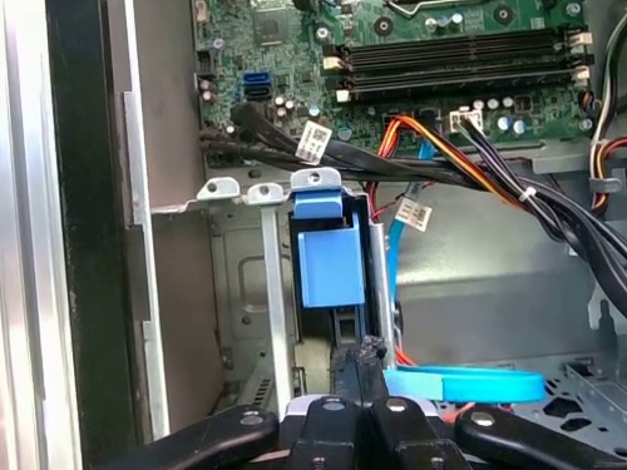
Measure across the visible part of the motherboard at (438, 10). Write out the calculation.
True size ~ 24.6 cm
Edges: (193, 10), (582, 10)
Size in pixels = 582 - 193 = 389 px
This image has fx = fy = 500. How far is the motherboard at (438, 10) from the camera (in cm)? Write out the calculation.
Distance = focal length * true size / size in pixels = 500 * 24.6 / 389 = 31.6 cm
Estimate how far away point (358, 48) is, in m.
0.306
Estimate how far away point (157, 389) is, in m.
0.163
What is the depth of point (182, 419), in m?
0.224
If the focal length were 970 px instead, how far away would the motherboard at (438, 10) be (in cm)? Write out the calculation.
Distance = focal length * true size / size in pixels = 970 * 24.6 / 389 = 61.3 cm
